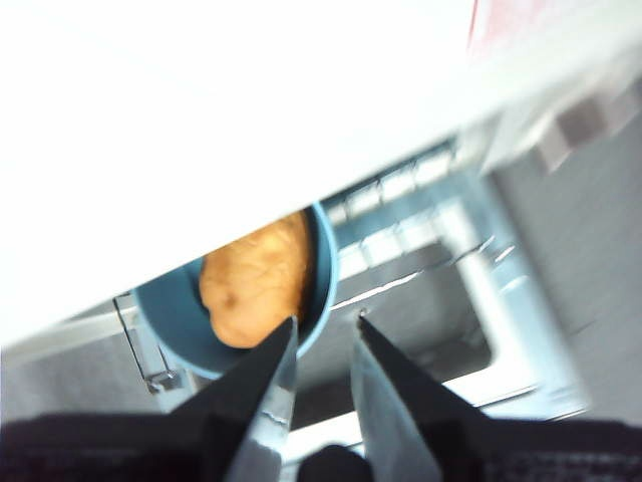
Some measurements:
Prompt: In the actual world, the potato at (257,282) is how far from the bowl at (172,313), in m?
Response: 0.060 m.

Prompt: In the actual world, the point at (242,412) is how far from the point at (150,309), in m?
Response: 0.187 m.

Prompt: In the actual world, the point at (251,389) is how far from the point at (267,202), in m?
Response: 0.086 m.

Prompt: In the actual world, the point at (606,22) is how far from the point at (433,38), in m?
Response: 0.047 m.

Prompt: What distance separates the bowl at (172,313) from the camera, in m?
Response: 0.261 m.

Prompt: Depth estimate for the potato at (257,282), please. In m, please.
Response: 0.239 m.

Prompt: What's the distance to the point at (606,22) from the camera position, in m?
Response: 0.125 m.

